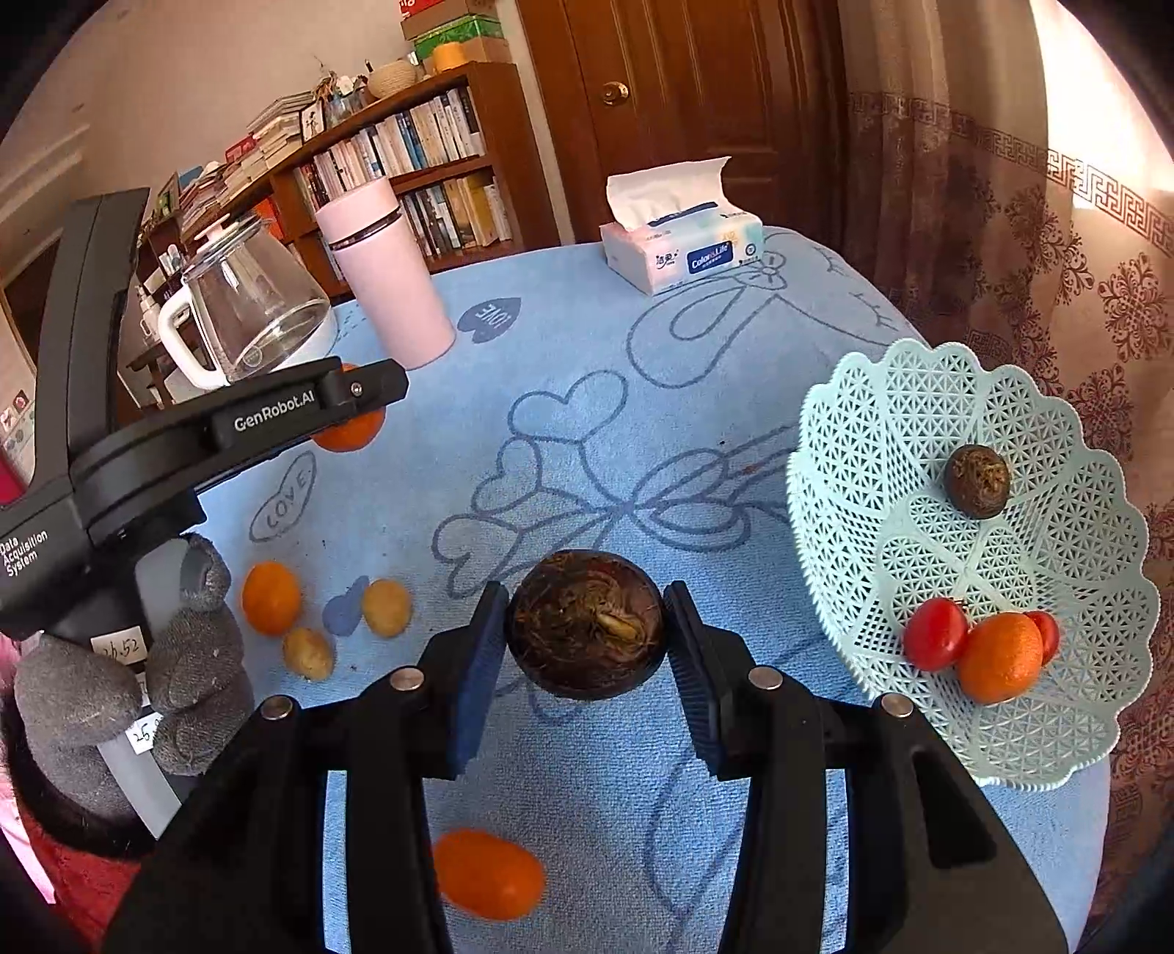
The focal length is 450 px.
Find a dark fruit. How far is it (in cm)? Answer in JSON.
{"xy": [585, 627], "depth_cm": 10.0}
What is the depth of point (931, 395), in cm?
18.5
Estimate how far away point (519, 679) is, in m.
0.18
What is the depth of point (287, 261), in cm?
36.4
